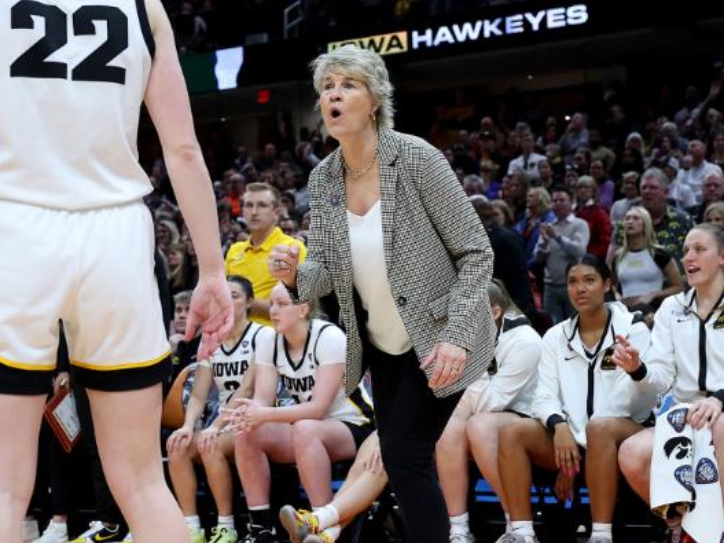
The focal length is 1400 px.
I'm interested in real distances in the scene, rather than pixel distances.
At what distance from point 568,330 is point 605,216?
477cm

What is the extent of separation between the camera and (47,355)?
9.43ft

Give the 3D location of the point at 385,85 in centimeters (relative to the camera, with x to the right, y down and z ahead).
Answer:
(7, -59, 452)

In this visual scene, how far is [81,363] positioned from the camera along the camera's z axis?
9.66 feet

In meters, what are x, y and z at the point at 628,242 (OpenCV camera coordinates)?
(1.73, -0.19, 9.43)

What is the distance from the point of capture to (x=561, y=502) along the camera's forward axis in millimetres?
6676

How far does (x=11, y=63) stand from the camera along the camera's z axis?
2874mm

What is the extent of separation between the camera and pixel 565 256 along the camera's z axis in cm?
1055

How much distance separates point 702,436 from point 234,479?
2.72 meters

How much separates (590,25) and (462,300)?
44.0 ft

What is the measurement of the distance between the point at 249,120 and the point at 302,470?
1755 cm

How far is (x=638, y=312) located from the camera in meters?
7.34

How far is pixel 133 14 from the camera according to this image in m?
3.03

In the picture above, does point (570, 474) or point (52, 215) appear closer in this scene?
point (52, 215)

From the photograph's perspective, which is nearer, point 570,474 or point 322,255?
point 322,255

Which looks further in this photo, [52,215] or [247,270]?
[247,270]

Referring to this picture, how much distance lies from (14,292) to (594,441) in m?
3.93

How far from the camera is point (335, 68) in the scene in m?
4.42

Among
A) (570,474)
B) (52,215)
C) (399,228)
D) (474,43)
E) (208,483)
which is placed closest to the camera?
(52,215)

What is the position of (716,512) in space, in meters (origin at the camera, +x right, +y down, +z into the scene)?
(1.43, 0.97, 5.85)

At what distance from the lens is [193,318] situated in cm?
312

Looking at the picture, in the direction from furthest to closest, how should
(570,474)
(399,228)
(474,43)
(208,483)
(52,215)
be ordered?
(474,43)
(208,483)
(570,474)
(399,228)
(52,215)

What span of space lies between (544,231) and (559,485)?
173 inches
